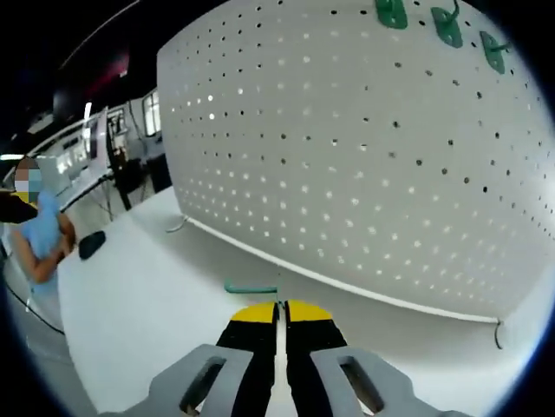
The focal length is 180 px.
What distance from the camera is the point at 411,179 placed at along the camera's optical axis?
0.413 ft

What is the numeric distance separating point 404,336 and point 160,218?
515mm

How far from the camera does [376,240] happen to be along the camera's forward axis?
17.1 cm

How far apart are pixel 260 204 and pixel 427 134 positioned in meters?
0.199

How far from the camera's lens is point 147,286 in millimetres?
216

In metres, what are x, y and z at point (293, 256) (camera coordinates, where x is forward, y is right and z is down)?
(0.248, 0.017, 0.057)

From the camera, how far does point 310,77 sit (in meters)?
0.125

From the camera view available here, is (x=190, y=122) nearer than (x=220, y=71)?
No

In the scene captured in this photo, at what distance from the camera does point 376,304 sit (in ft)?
0.647

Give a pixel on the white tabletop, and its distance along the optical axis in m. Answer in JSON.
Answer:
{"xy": [147, 287], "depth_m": 0.215}

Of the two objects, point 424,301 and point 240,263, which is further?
point 240,263

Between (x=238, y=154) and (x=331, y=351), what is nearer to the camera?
(x=331, y=351)

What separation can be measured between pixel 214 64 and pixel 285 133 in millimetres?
133

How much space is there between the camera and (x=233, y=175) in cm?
23.1

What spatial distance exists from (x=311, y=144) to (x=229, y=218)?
0.178 metres

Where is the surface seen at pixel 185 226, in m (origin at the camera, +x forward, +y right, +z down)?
(0.352, -0.202, 0.024)

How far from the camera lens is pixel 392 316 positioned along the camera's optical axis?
0.581 ft

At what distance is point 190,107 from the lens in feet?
0.685

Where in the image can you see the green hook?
(251, 290)

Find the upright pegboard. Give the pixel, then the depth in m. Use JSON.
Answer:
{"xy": [347, 156], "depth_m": 0.148}
